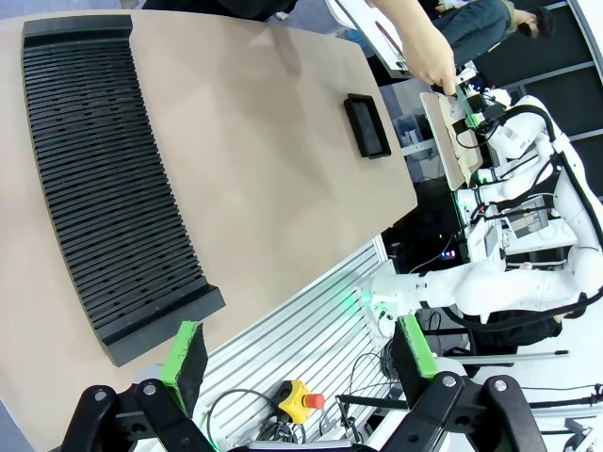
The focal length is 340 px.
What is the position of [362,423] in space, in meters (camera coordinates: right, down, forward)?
(0.193, 0.605, 0.949)

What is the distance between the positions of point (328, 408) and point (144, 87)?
0.88 metres

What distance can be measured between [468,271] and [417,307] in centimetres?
20.8

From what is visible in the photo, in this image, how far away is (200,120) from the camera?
0.55m

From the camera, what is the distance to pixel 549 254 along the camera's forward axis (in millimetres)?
4241

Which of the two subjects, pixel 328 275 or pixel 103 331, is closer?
pixel 103 331

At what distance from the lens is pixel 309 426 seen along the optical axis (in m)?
0.80

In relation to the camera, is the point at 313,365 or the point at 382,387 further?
the point at 382,387

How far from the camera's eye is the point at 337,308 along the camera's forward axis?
951 mm

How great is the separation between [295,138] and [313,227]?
194 millimetres

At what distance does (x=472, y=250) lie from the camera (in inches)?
76.22

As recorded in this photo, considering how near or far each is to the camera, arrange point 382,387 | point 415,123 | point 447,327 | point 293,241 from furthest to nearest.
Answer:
point 447,327
point 415,123
point 382,387
point 293,241

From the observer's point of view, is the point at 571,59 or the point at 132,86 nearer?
the point at 132,86

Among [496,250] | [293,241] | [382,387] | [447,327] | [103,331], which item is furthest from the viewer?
[447,327]

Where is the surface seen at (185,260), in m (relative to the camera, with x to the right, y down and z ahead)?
(-0.164, 0.041, 0.463)

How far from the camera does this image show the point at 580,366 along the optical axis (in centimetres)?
231.5

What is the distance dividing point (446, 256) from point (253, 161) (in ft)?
7.77

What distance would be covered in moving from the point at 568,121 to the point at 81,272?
510.0cm

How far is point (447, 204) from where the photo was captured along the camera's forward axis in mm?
1973

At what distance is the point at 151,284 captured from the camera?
41.9cm

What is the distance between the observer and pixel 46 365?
308mm

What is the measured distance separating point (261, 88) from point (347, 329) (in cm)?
69.3

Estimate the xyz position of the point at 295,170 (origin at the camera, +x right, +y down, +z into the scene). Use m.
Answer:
(-0.012, -0.125, 0.700)
